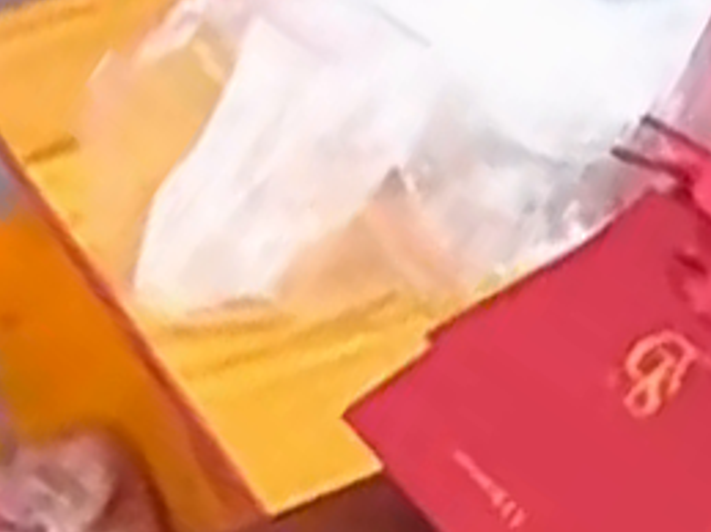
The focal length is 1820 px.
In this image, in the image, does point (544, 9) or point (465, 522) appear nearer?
point (465, 522)

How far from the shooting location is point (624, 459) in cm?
57.6

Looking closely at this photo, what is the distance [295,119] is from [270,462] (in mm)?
163

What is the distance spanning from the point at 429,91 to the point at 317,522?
287 mm

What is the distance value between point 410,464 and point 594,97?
0.320m

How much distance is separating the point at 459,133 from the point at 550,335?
10.13 inches

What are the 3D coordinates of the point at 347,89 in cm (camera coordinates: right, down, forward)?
(-0.4, -8.4, 86.7)

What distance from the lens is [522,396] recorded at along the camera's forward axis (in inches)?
24.15

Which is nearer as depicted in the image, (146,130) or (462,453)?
(462,453)

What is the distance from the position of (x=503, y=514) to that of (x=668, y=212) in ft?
0.406

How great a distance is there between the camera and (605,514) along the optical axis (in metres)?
0.565

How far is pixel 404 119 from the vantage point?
33.98 inches

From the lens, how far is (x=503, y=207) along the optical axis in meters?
0.854

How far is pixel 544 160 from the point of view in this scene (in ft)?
2.851

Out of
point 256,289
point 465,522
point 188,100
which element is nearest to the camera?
point 465,522

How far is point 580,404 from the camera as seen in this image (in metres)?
0.599

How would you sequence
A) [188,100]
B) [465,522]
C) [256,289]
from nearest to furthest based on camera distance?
[465,522], [256,289], [188,100]

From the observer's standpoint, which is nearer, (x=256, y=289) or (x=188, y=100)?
(x=256, y=289)

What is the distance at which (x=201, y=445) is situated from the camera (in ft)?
2.820

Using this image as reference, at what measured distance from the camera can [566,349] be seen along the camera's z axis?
61.8 centimetres

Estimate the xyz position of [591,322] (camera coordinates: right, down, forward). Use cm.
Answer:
(8.1, 1.9, 61.8)

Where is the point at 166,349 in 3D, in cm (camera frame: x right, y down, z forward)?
(-8.8, 3.9, 84.4)

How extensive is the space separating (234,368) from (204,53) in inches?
7.43
